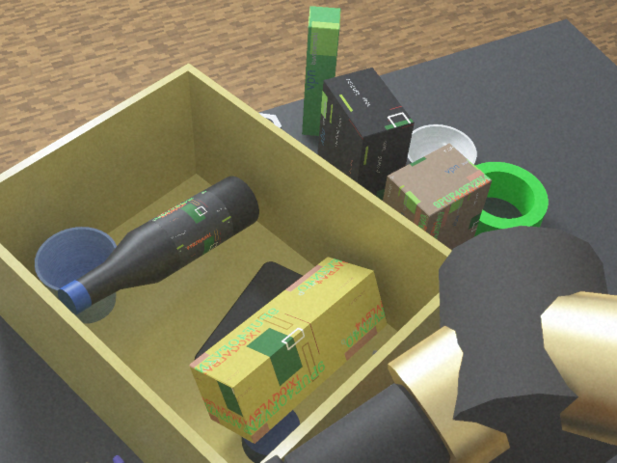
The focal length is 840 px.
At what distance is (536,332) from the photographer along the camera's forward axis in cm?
42.8

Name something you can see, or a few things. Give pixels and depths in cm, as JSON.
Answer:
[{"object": "cup", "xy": [74, 261], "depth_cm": 92.5}, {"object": "box", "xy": [319, 63], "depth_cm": 102.3}]

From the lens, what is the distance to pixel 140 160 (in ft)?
3.152

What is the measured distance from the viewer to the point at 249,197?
0.919 m

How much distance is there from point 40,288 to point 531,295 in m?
0.463

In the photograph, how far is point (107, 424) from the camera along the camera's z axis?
0.844 metres

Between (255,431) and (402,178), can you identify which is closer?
(255,431)

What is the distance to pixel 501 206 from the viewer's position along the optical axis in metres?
1.056

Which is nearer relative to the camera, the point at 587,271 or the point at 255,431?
the point at 587,271

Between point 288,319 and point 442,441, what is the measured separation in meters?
0.386

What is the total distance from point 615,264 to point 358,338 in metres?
0.356

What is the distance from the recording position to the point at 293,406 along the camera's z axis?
2.668 ft

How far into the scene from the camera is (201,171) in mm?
1049

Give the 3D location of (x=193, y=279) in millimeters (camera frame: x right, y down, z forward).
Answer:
(-131, 54, 959)

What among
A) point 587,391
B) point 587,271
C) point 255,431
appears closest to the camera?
point 587,391

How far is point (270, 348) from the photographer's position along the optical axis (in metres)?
0.788

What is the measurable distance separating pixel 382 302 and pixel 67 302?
0.329m

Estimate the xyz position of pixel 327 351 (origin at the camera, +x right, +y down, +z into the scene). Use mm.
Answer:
(19, 119, 832)
